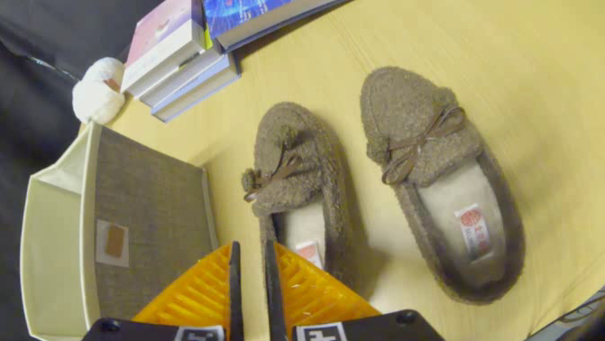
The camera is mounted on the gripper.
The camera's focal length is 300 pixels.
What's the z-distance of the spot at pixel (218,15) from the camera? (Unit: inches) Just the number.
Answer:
14.9
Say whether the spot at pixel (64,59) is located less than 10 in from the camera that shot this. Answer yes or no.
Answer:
No.
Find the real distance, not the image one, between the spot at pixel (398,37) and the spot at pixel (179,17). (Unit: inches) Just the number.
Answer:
13.5
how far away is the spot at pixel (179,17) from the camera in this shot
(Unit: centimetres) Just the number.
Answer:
38.9
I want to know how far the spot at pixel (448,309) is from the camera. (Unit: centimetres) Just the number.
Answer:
20.7
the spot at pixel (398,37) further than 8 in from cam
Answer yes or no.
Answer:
Yes.
